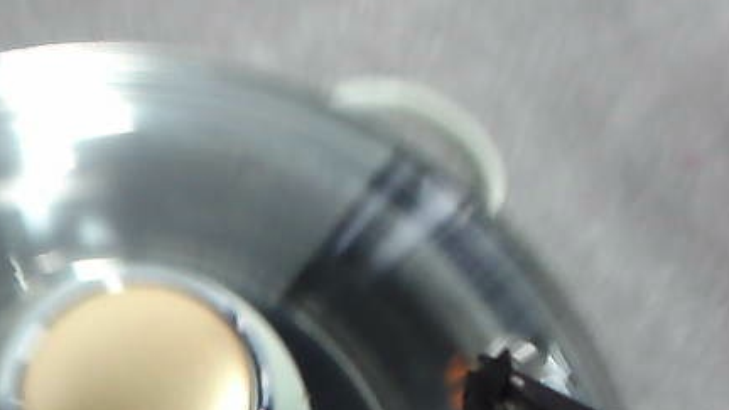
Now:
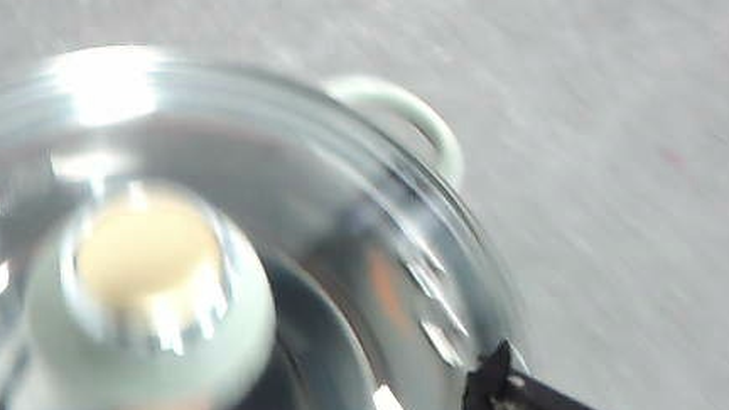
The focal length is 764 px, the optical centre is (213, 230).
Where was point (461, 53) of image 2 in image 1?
[452, 47]
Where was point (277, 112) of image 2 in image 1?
[276, 123]
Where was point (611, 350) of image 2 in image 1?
[644, 384]
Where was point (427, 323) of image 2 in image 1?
hidden
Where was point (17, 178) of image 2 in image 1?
out of view
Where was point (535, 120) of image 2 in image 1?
[538, 122]
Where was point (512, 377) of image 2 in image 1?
on the gripper
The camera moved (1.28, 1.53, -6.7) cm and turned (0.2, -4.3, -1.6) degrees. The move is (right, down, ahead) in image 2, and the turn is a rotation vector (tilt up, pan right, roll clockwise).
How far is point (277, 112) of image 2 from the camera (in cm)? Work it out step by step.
In image 1: (276, 123)
Lens distortion: small
Corrected for the turn = (276, 123) rotated by (-0.2, 4.3, 1.6) degrees = (337, 127)
Shift in x = 337 − 277 = 60 px
Pixels from centre = 337 − 213 = 124 px
Depth = (focal length × move right − pixels from centre × move ahead) ÷ shift = (764 × 1.28 − 124 × (-6.7)) ÷ 60 = (977.92 − (-830.8)) ÷ 60 = 1808.72 ÷ 60 = 30.1 cm
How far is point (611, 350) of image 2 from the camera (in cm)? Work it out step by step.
In image 1: (644, 384)
Lens distortion: small
Corrected for the turn = (644, 384) rotated by (-0.2, 4.3, 1.6) degrees = (719, 407)
Shift in x = 719 − 611 = 108 px
Pixels from centre = 719 − 213 = 506 px
Depth = (focal length × move right − pixels from centre × move ahead) ÷ shift = (764 × 1.28 − 506 × (-6.7)) ÷ 108 = (977.92 − (-3390.2)) ÷ 108 = 4368.12 ÷ 108 = 40.4 cm
